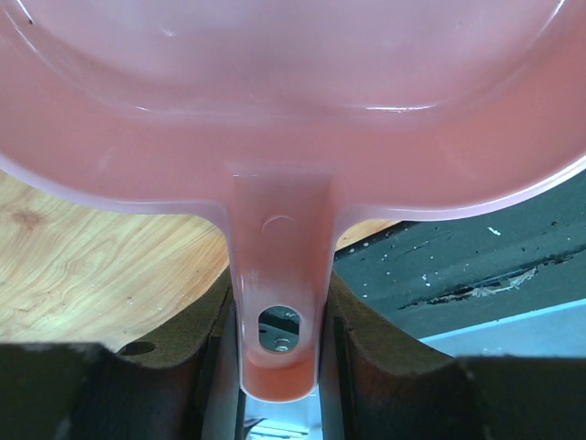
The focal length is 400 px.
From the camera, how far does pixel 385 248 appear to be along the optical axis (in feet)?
0.593

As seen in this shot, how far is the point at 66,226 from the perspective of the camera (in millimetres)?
176

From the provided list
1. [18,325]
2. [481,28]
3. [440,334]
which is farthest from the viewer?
[18,325]

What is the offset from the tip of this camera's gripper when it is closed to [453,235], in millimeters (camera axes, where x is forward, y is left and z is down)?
(20, -73, -12)

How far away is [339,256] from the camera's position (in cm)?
18.8

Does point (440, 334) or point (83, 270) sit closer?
point (83, 270)

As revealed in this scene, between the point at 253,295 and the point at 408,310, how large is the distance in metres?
0.147

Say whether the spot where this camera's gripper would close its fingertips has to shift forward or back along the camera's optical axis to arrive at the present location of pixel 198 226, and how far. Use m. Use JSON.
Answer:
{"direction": "forward", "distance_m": 0.024}

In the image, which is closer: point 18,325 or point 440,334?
point 440,334

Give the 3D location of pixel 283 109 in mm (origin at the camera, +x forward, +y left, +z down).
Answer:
(108, 3, -30)

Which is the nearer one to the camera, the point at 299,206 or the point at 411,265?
the point at 299,206

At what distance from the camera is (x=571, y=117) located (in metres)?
0.083

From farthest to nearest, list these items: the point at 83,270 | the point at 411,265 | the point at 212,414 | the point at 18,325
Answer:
the point at 18,325 > the point at 83,270 > the point at 411,265 > the point at 212,414

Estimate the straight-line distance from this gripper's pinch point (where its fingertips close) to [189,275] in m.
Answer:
0.083

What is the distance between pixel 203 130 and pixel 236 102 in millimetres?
12

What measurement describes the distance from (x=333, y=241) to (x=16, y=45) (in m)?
0.087

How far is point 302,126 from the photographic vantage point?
0.107m

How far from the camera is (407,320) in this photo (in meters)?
0.239

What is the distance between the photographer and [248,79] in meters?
0.105

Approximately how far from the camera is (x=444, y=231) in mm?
168

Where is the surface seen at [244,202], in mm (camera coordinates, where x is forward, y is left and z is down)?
(93, 11, -4)

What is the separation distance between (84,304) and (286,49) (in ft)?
0.735

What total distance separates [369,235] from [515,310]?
0.370 ft

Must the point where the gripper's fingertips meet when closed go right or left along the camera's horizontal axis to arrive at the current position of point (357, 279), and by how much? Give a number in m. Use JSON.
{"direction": "right", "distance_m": 0.038}

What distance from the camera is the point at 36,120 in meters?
0.088

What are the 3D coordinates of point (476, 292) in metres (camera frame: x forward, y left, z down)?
(0.200, -0.092, 0.037)

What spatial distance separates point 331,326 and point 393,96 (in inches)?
2.43
